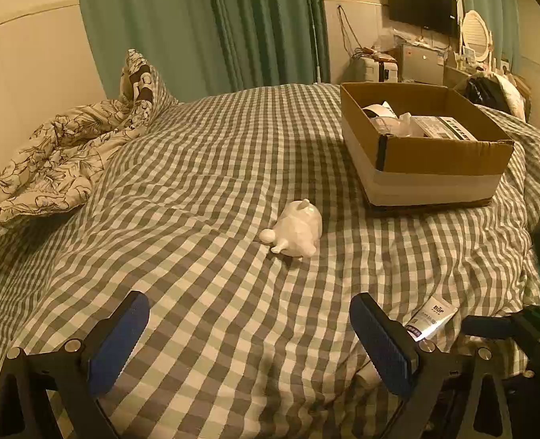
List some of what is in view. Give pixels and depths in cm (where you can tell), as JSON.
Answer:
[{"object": "cardboard box", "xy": [437, 167], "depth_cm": 21.5}, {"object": "TV", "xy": [421, 6]}, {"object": "white figurine", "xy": [296, 230], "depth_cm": 23.4}]

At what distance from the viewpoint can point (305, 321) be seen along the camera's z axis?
0.189 metres

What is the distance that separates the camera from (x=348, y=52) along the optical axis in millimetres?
1700

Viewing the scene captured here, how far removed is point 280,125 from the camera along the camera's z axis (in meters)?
0.446

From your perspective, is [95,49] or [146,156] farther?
[95,49]

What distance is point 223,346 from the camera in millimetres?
132

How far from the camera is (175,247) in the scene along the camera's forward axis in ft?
0.588

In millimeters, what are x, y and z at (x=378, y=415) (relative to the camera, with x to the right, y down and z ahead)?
(84, 141, 122)

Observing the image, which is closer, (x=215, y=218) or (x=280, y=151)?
(x=215, y=218)

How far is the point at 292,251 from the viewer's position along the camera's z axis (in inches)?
8.97

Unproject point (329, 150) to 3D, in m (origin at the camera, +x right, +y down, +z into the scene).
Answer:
(0.097, -0.111, 0.378)

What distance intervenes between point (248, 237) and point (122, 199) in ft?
0.531

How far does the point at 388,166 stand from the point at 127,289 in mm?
249

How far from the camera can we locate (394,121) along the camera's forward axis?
0.259 m

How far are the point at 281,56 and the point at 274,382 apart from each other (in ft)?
7.600

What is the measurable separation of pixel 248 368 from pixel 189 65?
1568 mm

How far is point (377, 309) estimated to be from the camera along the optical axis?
0.092m

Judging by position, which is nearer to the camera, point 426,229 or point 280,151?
point 426,229
